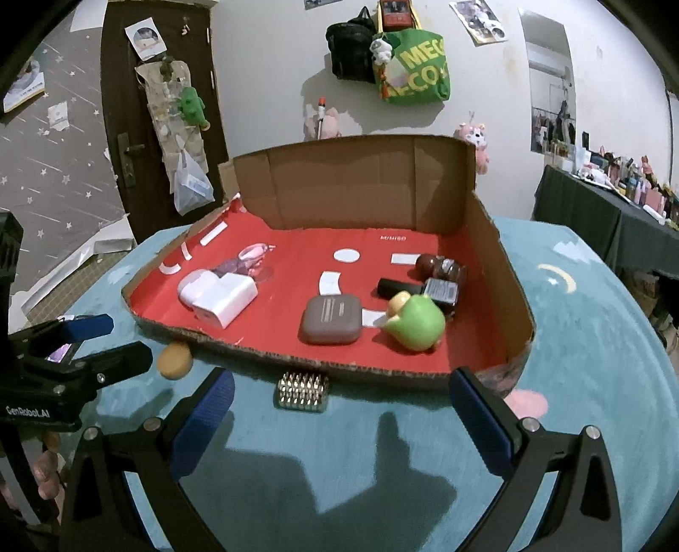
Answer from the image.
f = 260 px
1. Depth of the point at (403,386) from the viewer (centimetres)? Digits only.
15.7
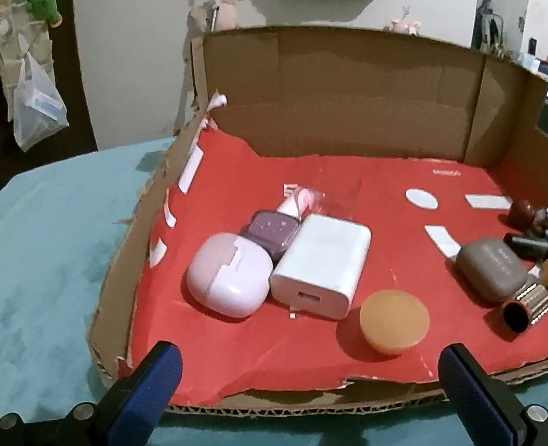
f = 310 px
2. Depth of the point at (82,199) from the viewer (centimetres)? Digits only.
29.7
